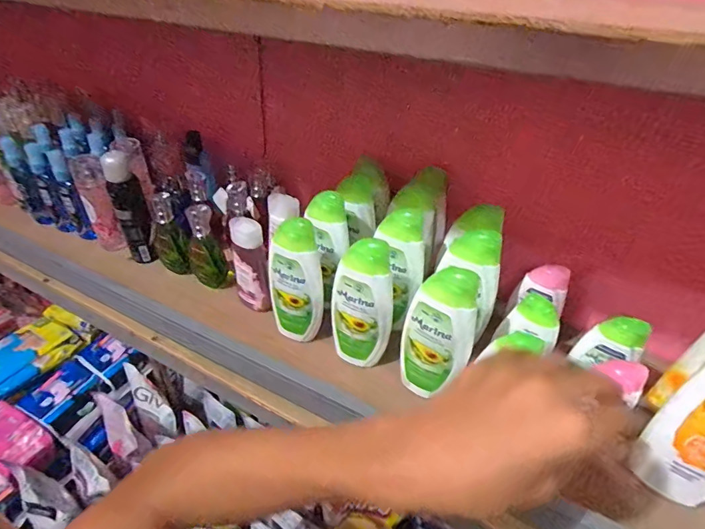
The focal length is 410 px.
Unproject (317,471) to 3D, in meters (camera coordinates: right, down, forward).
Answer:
(-0.025, 0.138, 0.273)

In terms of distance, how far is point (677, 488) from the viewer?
1.302 ft

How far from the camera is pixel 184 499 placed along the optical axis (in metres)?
0.289

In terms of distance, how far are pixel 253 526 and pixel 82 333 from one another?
52.6cm

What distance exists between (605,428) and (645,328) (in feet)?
0.758

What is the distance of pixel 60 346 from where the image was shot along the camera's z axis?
2.539ft

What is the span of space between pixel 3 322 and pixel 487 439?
102.7cm

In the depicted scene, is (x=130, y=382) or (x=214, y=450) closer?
(x=214, y=450)

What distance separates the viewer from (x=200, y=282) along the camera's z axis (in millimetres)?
582

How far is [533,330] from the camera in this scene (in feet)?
1.416

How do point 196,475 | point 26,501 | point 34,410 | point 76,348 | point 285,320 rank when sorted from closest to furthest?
point 196,475 → point 285,320 → point 26,501 → point 34,410 → point 76,348

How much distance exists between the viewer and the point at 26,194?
621 millimetres

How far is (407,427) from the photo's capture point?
23.8 centimetres

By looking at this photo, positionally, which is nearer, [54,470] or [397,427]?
[397,427]

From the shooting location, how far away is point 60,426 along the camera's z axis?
27.15 inches

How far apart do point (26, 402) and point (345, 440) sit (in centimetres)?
74.2

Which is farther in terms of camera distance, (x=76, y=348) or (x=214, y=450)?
(x=76, y=348)

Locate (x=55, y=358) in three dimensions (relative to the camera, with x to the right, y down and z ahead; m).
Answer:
(-0.594, 0.187, 0.764)

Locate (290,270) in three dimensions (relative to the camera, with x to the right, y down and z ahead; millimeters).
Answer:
(-69, 7, 441)

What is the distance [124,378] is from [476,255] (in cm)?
69.4

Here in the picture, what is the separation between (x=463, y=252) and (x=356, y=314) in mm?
128

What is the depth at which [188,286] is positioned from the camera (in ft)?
1.948

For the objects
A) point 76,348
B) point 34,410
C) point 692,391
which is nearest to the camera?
point 692,391
